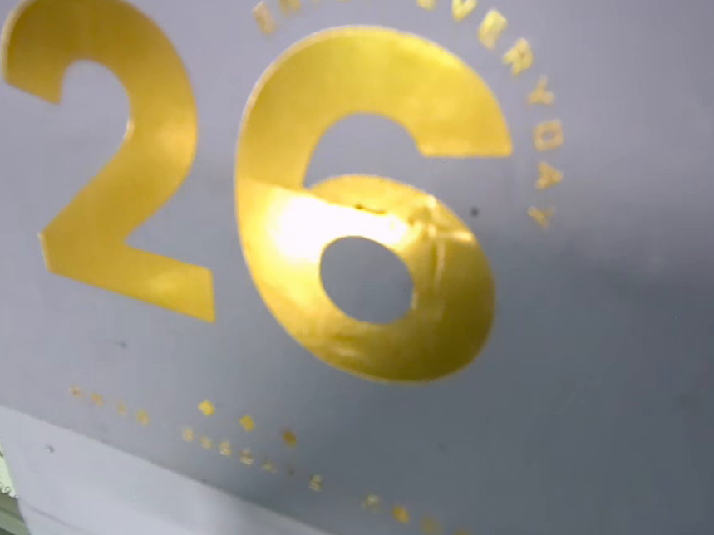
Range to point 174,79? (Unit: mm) roughly 71 millimetres
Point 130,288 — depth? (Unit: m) roughly 0.087 metres
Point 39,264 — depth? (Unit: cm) roughly 9.3 centimetres
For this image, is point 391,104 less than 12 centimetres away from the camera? yep
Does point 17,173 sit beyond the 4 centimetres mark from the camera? yep
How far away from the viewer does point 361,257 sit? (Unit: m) roughly 0.068 metres
